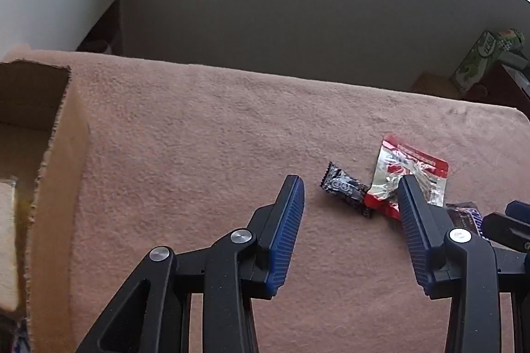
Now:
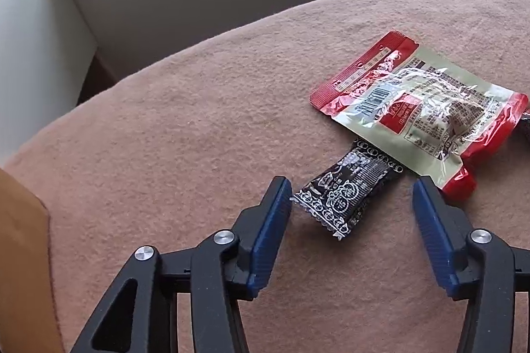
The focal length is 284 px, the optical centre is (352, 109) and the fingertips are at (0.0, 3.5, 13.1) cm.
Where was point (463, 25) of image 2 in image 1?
[439, 143]
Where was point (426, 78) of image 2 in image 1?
[412, 165]
